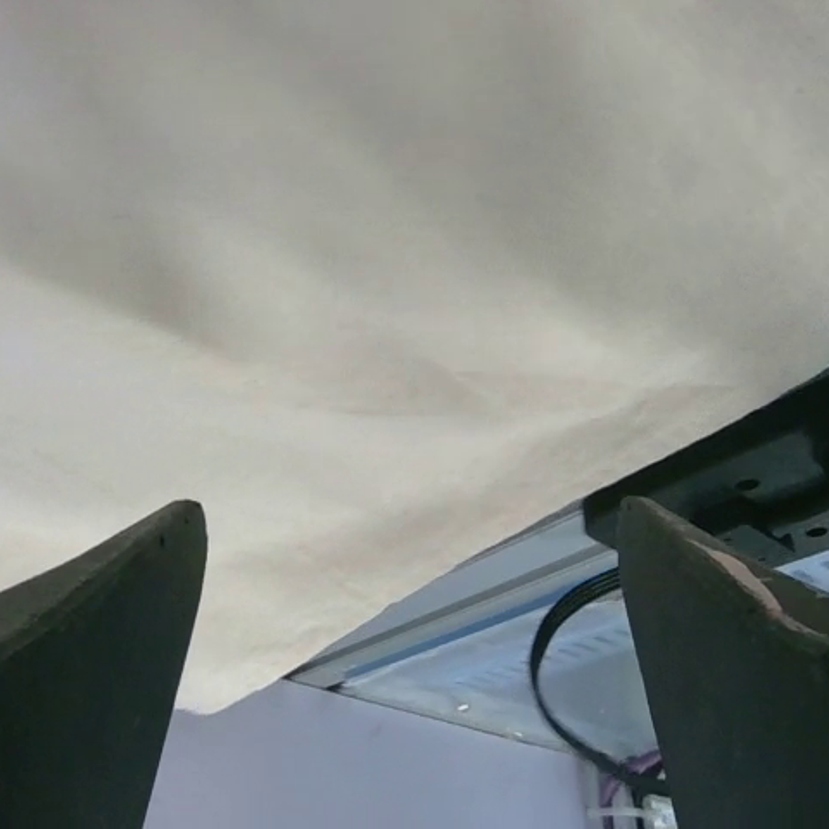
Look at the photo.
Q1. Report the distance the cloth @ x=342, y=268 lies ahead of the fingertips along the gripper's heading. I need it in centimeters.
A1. 4.0 cm

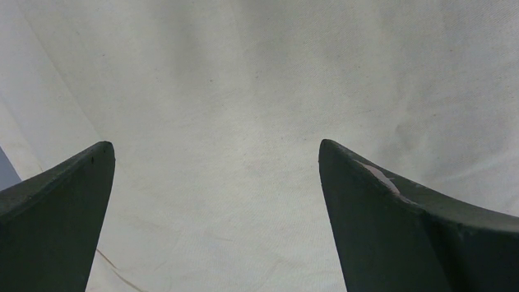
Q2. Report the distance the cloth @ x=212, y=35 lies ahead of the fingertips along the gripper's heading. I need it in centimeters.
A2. 7.4 cm

